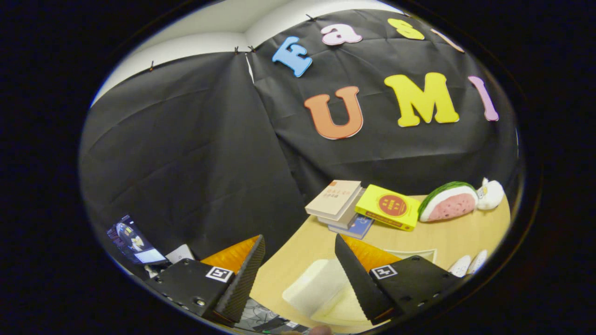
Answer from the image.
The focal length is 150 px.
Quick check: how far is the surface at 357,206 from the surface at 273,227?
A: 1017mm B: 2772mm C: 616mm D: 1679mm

C

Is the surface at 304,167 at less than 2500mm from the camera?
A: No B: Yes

B

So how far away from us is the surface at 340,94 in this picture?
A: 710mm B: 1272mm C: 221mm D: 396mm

A

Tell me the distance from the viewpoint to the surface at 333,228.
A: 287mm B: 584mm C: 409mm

B

